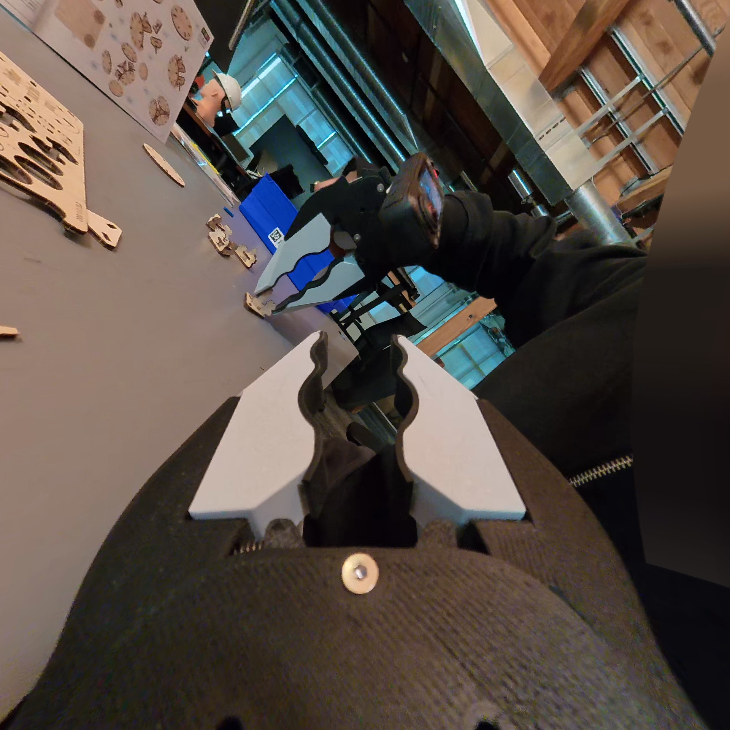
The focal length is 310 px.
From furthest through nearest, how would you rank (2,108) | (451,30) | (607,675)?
(451,30) > (2,108) > (607,675)

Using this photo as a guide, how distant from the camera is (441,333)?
3101mm

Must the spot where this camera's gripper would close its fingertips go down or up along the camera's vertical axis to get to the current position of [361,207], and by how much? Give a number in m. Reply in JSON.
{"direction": "up", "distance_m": 0.117}

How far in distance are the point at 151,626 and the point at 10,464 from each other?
62 millimetres

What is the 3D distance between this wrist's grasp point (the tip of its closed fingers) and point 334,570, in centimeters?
11.3

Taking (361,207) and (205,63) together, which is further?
(205,63)

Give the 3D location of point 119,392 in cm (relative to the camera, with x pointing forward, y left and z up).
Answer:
(11.1, 8.9, -1.0)

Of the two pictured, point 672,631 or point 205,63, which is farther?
point 205,63

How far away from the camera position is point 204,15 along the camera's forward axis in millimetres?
439

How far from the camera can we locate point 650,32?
2.102 m

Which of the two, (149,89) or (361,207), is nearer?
(361,207)

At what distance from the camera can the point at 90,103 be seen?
30.1 cm

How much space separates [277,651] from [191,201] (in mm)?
471

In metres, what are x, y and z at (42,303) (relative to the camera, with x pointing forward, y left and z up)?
(0.108, 0.114, 0.022)

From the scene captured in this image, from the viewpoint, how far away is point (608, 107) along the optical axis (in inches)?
90.99

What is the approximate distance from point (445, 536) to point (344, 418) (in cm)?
289.3

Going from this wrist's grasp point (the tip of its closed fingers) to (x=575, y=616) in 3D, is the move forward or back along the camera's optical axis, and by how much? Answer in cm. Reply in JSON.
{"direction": "back", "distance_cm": 10.7}

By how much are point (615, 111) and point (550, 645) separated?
3892 millimetres

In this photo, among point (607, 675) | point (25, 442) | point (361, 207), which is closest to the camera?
point (607, 675)

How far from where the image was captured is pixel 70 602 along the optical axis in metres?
0.066

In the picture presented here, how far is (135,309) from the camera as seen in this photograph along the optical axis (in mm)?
149

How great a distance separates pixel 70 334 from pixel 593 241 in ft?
1.512

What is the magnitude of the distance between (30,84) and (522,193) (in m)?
3.423

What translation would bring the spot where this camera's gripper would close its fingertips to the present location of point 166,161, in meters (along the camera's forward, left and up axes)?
(0.259, 0.266, 0.260)

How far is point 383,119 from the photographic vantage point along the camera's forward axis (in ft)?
16.094

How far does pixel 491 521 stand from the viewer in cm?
6.2

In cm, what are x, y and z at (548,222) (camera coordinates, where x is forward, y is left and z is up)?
(36.6, -21.9, 17.1)
